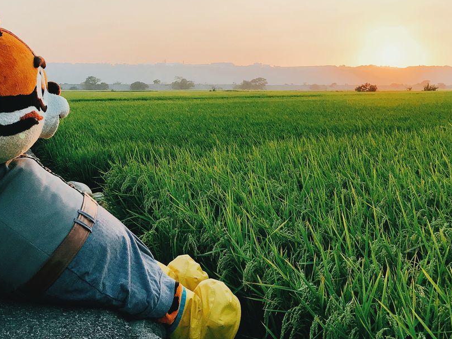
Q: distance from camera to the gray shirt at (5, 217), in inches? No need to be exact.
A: 69 in
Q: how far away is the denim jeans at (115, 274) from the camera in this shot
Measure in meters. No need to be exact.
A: 1.83 m
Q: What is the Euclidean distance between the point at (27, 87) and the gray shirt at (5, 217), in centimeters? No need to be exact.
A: 45 cm
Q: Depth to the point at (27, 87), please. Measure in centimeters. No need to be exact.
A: 181 cm
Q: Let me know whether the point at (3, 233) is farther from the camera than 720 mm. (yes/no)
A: Yes
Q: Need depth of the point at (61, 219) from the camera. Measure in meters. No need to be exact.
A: 1.79 m
